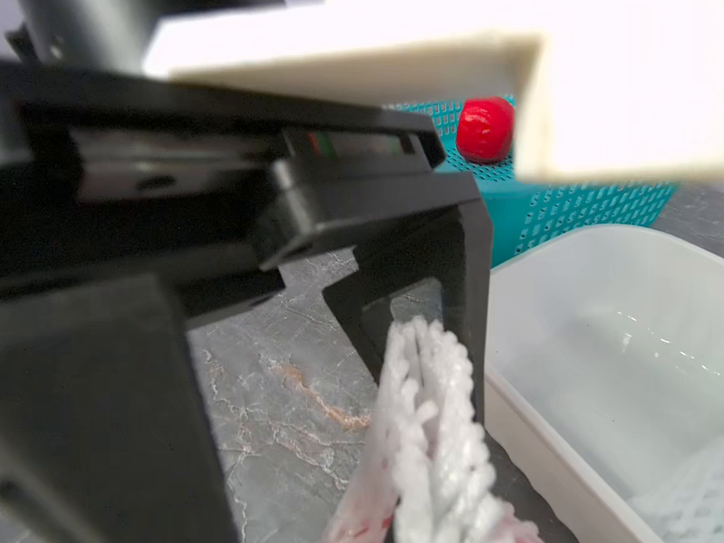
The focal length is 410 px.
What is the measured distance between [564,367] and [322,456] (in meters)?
0.15

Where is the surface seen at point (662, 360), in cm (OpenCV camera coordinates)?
(19.0, 5.3, 23.0)

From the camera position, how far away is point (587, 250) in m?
0.25

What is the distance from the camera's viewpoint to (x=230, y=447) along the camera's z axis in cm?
24.5

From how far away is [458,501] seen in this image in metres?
0.07

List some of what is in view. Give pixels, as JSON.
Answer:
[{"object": "bare deep red apple", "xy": [484, 130]}]

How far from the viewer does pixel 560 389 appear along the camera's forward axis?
231 mm

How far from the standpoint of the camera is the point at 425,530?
67mm

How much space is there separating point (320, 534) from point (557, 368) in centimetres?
16.1

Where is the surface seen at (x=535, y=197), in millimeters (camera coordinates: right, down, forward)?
(107, -42, 237)

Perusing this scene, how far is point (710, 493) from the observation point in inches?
5.30

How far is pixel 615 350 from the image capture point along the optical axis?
244mm

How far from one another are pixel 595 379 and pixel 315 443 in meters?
0.17

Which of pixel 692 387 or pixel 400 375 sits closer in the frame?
pixel 400 375

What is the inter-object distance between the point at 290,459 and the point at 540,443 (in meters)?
0.14

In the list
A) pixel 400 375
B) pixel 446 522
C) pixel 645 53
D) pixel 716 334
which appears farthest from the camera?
pixel 716 334

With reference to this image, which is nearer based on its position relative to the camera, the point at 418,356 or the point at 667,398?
the point at 418,356

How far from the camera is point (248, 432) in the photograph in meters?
0.25
